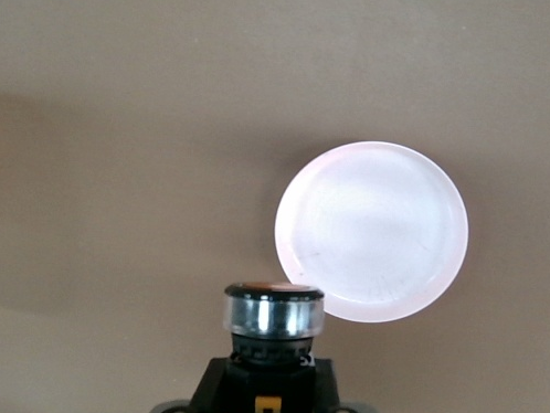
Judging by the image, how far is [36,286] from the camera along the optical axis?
1.722ft

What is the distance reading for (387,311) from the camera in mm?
432

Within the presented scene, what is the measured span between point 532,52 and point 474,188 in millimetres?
125

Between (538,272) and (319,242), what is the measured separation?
8.58 inches

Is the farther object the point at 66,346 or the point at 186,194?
the point at 66,346

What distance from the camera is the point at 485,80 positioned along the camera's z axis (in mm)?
370

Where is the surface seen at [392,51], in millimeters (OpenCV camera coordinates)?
(105, -138, 381)

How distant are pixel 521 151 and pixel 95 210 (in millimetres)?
438

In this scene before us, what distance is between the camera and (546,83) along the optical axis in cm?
36.1

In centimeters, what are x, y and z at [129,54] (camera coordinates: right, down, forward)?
(-14.0, -14.7, 43.0)

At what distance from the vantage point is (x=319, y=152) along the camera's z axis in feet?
1.37

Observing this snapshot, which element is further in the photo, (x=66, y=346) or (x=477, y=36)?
(x=66, y=346)

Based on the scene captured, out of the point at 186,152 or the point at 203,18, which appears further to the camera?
the point at 186,152

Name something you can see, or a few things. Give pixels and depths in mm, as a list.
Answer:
- pink plate (371, 231): 418 mm
- switch (273, 345): 135 mm

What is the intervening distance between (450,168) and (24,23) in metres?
0.44

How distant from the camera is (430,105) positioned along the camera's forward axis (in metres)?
0.39

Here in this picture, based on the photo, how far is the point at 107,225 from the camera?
484mm

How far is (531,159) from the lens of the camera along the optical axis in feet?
1.24
